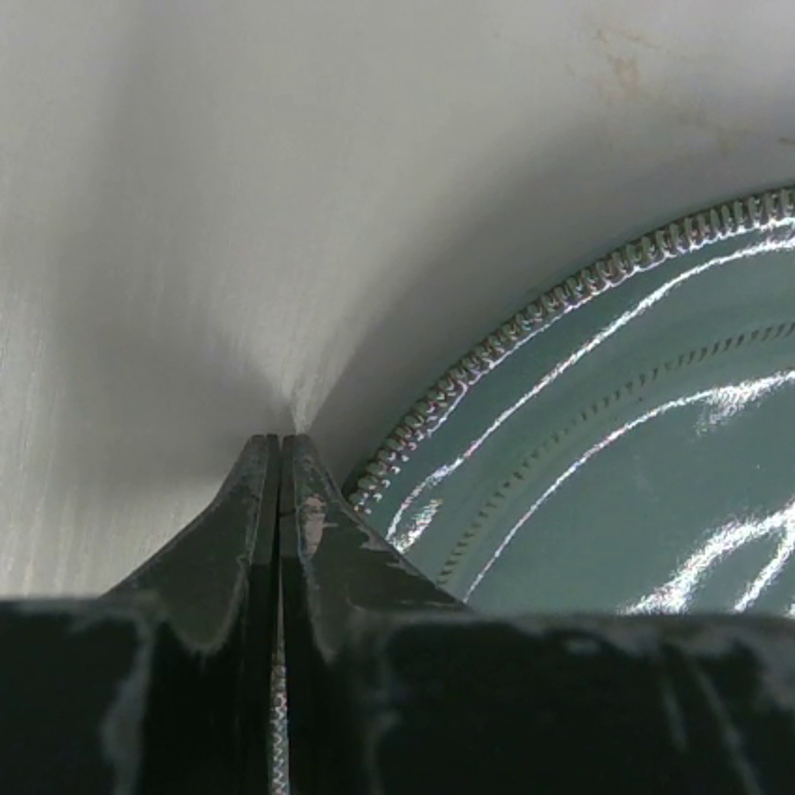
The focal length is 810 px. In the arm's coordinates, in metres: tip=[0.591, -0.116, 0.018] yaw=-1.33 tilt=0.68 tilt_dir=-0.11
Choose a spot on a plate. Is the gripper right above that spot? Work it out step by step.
Plate: pixel (756, 428)
Where the gripper would land: (277, 444)
Error right in the image ≈ 0.097 m
Error up in the image ≈ -0.002 m
Image right, in the arm's axes = (cos(yaw), sin(yaw)) = (cos(-1.33), sin(-1.33)) = (0.238, -0.971)
Image up, in the arm's axes = (-sin(yaw), cos(yaw)) = (0.971, 0.238)
Move = error right * image right + error up * image up = 0.097 * (0.238, -0.971) + (-0.002) * (0.971, 0.238) = (0.021, -0.095) m
New position = tip + move = (0.591, -0.116) + (0.021, -0.095) = (0.612, -0.211) m
Length of the move = sqrt(0.021^2 + (-0.095)^2) = 0.097 m
Lined up (within 0.02 m)? 0.097 >= 0.02, so no
